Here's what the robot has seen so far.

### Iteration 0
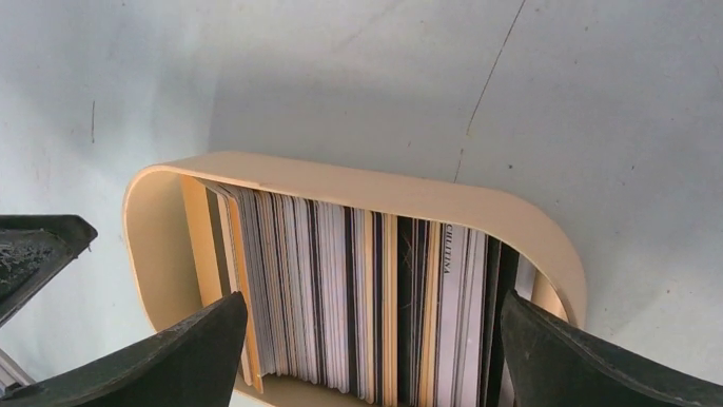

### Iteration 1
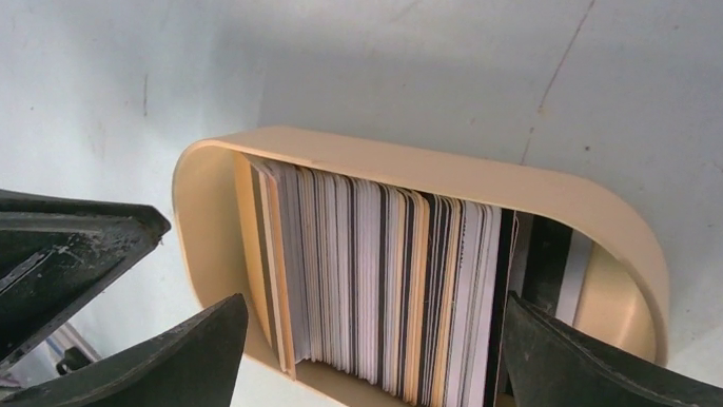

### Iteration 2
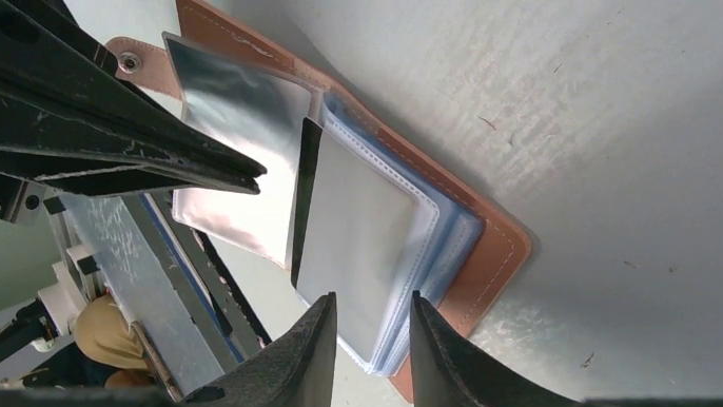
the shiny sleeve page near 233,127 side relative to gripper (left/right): left

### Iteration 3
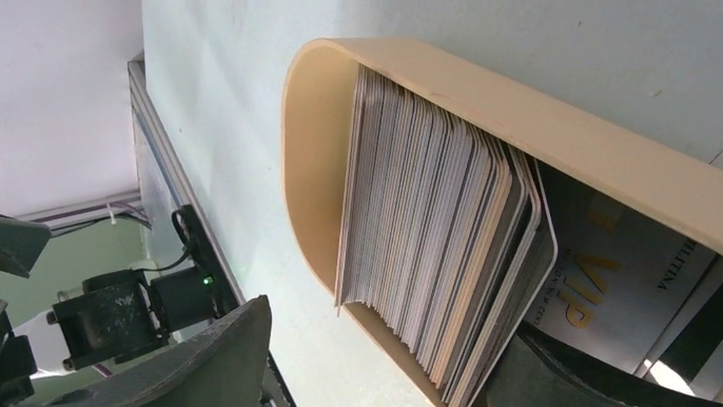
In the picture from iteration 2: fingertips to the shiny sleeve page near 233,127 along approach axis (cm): 7.2
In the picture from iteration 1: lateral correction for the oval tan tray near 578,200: right
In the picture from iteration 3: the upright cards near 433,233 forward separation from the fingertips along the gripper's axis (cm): 1.2
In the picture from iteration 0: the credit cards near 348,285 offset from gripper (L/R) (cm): left: 0.9
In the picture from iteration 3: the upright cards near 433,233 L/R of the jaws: right
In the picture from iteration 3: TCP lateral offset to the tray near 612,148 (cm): right: 5.7
